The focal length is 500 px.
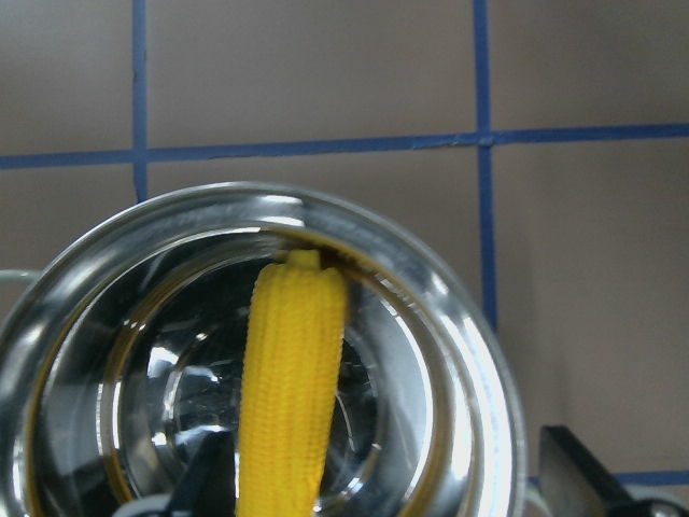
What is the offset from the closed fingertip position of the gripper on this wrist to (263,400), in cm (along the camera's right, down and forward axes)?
(-5.4, 1.2, 8.9)

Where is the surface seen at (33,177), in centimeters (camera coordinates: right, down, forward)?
(-22.1, -5.9, 35.3)

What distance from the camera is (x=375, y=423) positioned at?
30.3cm

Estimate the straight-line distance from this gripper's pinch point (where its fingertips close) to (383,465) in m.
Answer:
0.151

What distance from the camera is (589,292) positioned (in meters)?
0.343

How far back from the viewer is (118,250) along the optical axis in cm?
22.5

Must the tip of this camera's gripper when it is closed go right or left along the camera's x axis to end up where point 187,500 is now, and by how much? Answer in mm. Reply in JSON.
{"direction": "left", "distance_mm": 47}

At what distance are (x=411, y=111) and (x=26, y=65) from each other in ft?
0.911

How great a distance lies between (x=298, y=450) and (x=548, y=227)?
8.79 inches

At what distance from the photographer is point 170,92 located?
35.4cm

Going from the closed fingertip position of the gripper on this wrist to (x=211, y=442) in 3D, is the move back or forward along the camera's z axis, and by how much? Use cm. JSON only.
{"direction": "back", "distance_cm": 2.3}

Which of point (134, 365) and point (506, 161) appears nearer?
point (134, 365)

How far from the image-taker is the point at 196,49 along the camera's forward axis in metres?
0.355

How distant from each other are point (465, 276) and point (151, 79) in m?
0.261

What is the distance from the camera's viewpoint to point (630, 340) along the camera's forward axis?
34.1 cm

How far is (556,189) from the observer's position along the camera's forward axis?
1.137ft

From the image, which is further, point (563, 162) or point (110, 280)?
point (563, 162)

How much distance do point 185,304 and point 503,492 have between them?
19.9 centimetres

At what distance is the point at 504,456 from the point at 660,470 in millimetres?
193

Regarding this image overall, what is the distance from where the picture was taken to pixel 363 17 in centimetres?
35.4

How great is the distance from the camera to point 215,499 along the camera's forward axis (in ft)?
0.411

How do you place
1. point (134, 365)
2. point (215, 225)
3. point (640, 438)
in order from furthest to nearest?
point (640, 438), point (134, 365), point (215, 225)

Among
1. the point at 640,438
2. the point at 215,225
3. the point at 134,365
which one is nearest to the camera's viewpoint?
the point at 215,225

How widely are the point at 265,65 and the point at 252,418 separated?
0.240m

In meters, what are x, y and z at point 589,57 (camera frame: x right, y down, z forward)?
(0.171, -0.143, 0.350)

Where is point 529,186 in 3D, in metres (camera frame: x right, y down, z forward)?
(0.127, -0.051, 0.347)
